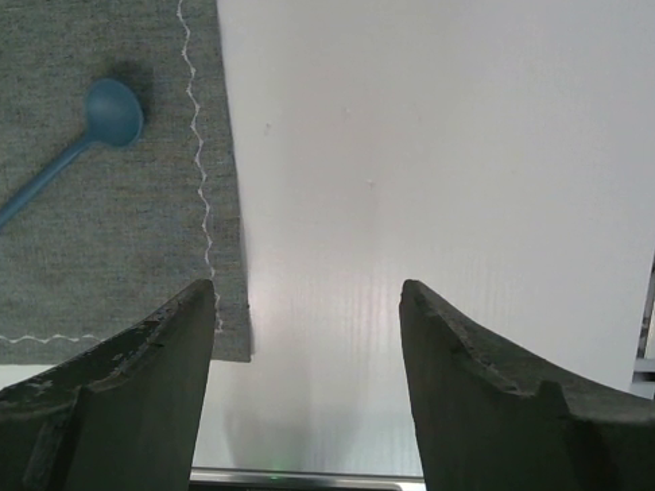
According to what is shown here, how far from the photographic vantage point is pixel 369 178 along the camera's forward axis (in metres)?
0.326

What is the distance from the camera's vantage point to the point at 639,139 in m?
0.313

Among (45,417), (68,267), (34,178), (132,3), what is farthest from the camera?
(68,267)

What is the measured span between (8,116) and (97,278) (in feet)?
0.386

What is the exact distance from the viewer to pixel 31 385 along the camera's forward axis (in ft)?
0.254

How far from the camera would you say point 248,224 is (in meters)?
0.338

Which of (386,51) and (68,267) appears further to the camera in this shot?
(68,267)

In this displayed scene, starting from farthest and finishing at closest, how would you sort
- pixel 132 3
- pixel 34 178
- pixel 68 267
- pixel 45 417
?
pixel 68 267 → pixel 34 178 → pixel 132 3 → pixel 45 417

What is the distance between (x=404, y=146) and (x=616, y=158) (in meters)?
0.127

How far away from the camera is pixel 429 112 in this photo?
31.2 centimetres

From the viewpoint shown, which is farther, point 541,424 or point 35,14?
point 35,14

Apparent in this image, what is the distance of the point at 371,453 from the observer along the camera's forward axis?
39.0 centimetres

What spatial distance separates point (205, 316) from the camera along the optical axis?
133 mm

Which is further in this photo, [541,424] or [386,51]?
[386,51]

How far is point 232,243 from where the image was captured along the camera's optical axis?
340 mm

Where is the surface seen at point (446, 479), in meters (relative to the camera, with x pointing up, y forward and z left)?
(-0.045, 0.103, -0.023)

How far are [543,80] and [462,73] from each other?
1.84 inches

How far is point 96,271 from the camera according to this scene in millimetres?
353

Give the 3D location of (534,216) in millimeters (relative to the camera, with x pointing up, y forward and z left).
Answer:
(18, 329, -128)

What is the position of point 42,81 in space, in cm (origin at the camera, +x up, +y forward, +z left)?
(10.1, 31.6, 17.7)

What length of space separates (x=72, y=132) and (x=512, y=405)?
328 millimetres

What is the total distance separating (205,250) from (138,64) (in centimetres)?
12.2

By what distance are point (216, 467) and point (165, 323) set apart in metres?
0.335
